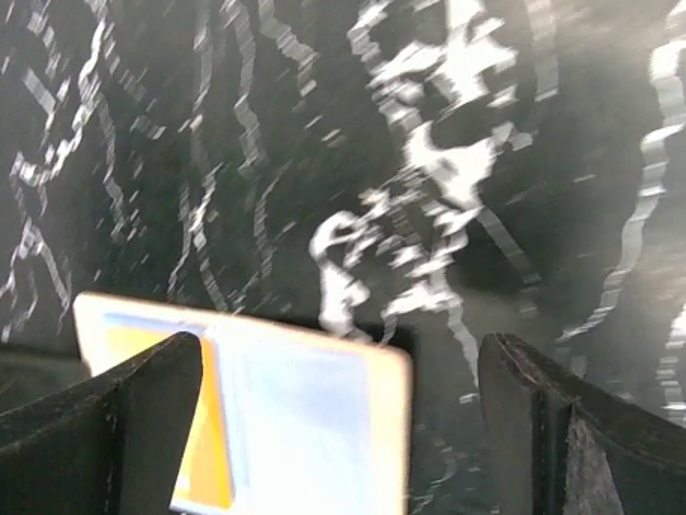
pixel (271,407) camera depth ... 0.243m
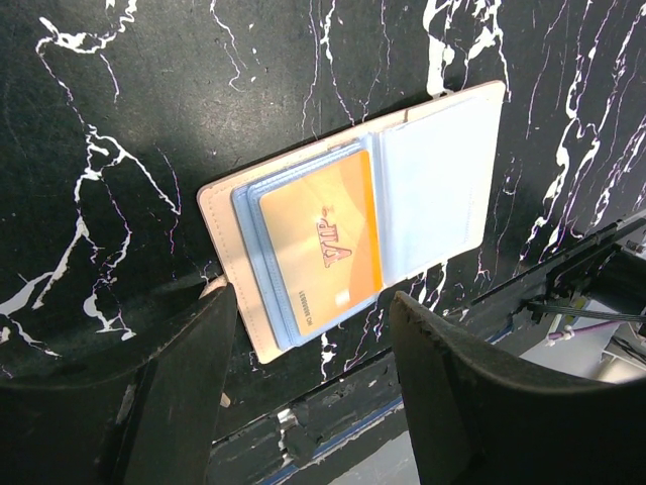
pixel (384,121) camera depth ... 0.177m
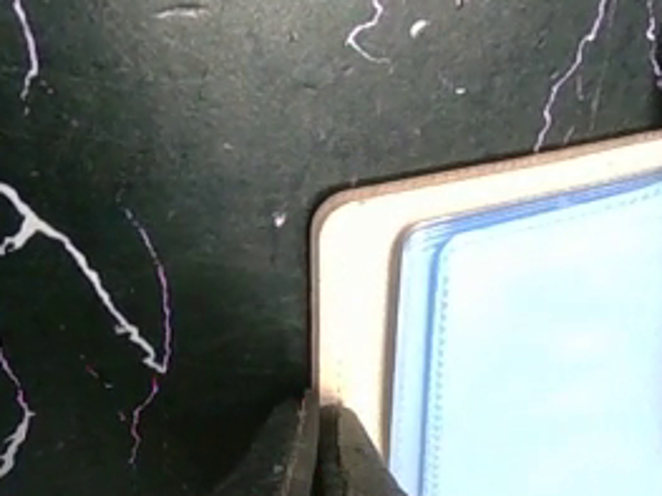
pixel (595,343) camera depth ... 0.159m
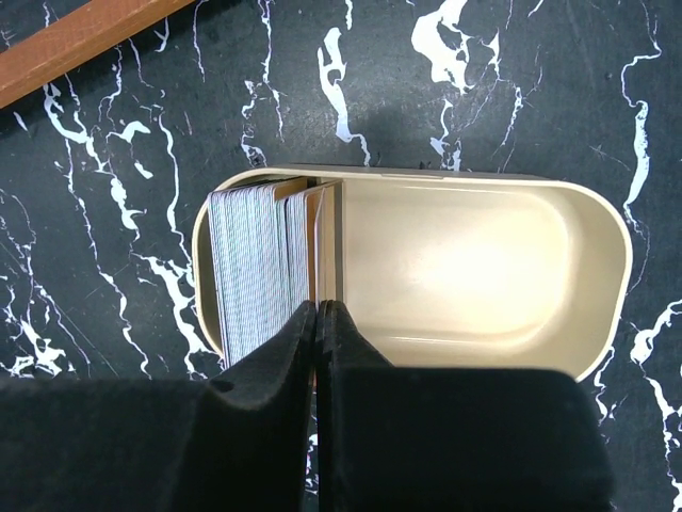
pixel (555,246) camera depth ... 0.211m
